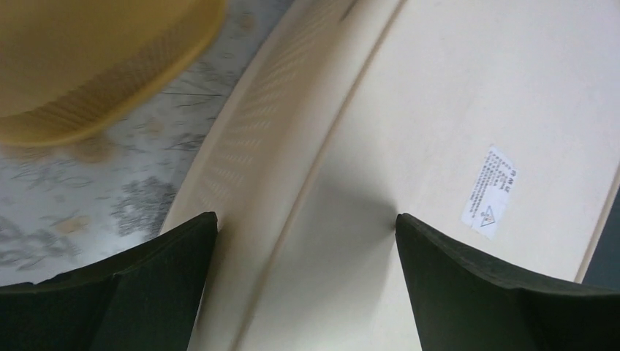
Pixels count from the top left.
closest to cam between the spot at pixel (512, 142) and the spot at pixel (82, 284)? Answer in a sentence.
The spot at pixel (82, 284) is closer to the camera.
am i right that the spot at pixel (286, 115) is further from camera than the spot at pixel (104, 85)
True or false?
False.
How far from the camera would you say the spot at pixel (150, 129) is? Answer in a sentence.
It's 27.1 centimetres away.
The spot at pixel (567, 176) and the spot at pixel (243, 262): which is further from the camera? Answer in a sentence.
That would be the spot at pixel (567, 176).
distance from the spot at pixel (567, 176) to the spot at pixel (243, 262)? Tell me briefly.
~22.2 centimetres
